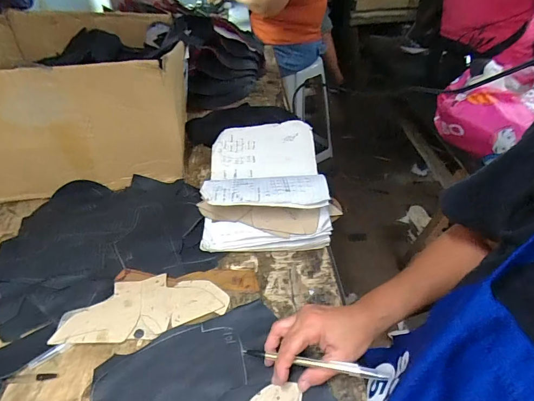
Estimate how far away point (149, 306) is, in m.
0.45
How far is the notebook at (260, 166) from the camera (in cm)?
59.9
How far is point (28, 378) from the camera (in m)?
0.39
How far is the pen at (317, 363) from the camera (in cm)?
35.8
